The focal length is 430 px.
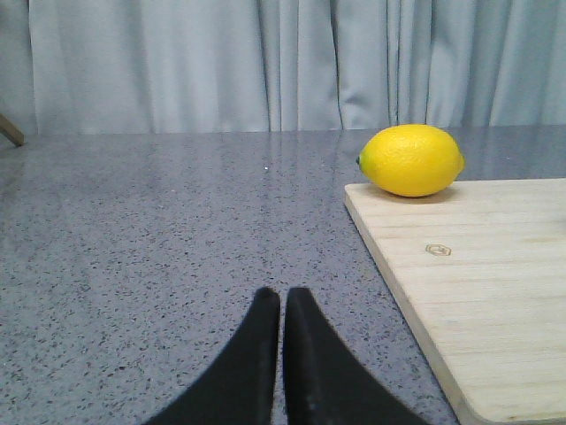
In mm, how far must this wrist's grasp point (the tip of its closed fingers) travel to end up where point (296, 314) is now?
21

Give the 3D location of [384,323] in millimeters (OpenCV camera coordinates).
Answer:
(59, 76, 259)

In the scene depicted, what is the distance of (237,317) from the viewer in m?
0.264

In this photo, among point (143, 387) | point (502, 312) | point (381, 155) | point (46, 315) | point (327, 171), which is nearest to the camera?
point (143, 387)

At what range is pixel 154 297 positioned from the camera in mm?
284

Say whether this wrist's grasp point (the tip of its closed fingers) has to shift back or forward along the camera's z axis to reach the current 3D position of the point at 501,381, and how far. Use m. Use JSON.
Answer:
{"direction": "forward", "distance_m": 0.076}

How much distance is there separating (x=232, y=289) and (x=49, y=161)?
1.294ft

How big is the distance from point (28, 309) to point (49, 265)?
0.182 feet

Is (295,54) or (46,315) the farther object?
(295,54)

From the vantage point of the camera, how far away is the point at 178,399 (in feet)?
0.219

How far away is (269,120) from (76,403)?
566mm

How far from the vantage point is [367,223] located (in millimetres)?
343

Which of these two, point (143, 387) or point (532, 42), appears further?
point (532, 42)

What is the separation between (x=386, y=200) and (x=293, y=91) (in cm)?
36.3

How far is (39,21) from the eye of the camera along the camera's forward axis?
624mm

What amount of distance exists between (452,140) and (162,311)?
0.891 feet

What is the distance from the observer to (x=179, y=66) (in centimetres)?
68.3

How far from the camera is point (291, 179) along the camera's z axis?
498mm

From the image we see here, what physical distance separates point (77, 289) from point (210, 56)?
46.8cm

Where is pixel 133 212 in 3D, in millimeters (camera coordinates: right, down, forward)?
(-142, 16, 413)

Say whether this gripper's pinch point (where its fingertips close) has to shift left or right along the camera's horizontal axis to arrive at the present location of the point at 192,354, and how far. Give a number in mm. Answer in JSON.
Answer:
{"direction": "left", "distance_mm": 49}

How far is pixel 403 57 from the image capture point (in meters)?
0.684

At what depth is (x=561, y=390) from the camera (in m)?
0.187

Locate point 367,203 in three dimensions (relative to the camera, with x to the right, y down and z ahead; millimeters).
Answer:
(73, 7, 381)

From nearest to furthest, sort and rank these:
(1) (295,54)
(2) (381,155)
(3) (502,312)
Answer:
(3) (502,312)
(2) (381,155)
(1) (295,54)

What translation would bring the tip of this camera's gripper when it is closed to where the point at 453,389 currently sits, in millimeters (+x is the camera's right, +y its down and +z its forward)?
(76, 54, 80)
